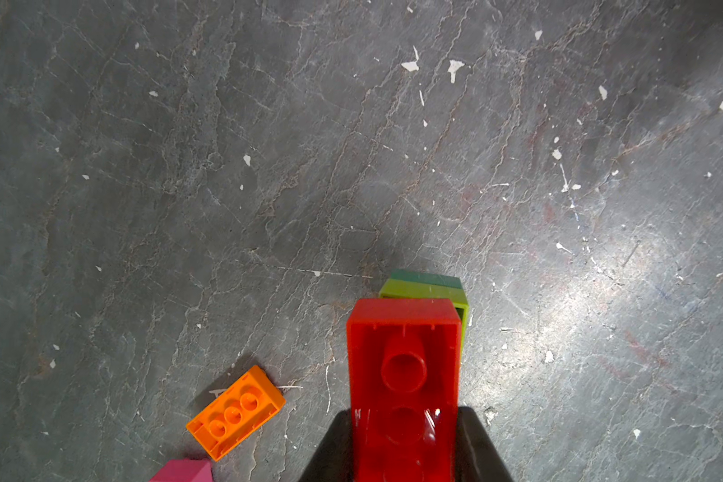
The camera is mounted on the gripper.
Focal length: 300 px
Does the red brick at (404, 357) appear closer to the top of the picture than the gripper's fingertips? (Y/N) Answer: Y.
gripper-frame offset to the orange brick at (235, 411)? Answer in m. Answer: The fingertips will meet the orange brick at (235, 411) after a gripper-frame move of 0.116 meters to the left, 0.092 meters down and 0.078 meters forward.
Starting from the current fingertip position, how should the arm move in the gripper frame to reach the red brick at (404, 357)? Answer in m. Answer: Relative to the gripper's fingertips, the red brick at (404, 357) is positioned 0.000 meters to the left, 0.030 meters up and 0.001 meters back.
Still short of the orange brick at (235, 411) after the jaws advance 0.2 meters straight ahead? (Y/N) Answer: N
